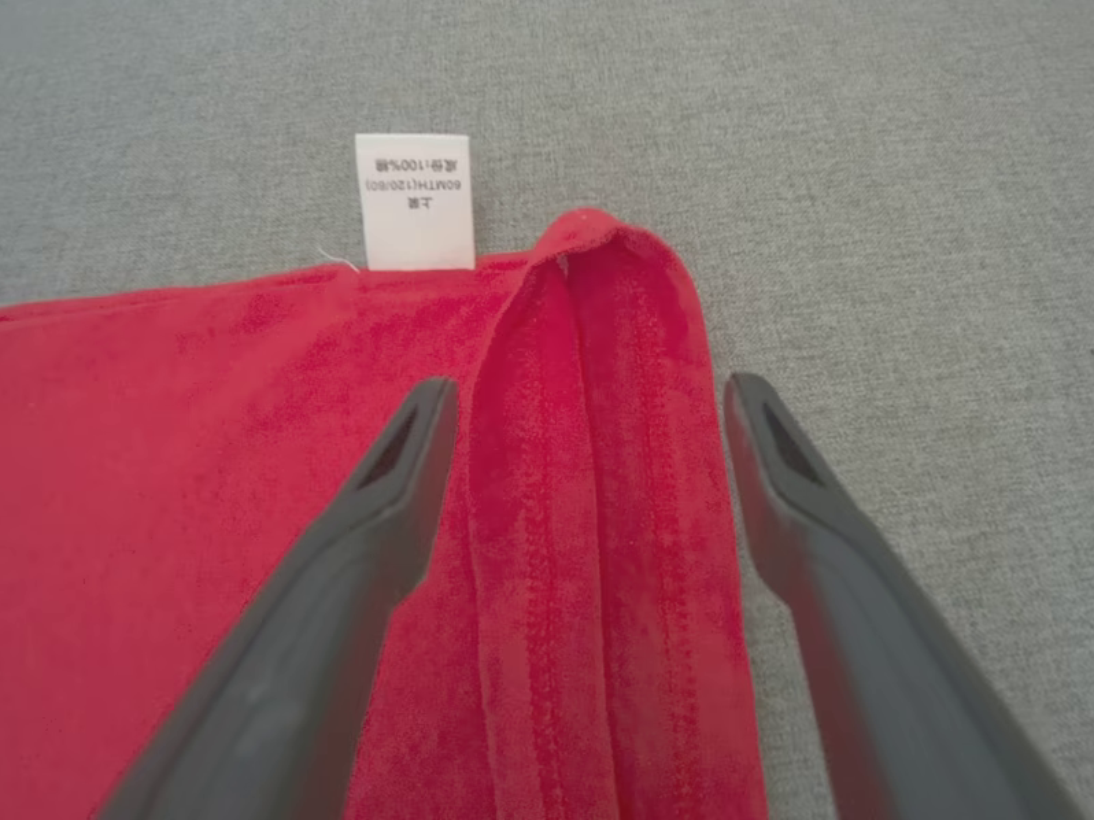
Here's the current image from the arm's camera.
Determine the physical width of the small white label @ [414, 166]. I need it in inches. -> 1.0 in
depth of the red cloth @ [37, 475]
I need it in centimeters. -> 15.4 cm
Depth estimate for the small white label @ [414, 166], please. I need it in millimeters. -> 153 mm
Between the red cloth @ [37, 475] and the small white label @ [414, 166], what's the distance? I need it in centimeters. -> 11.5 cm
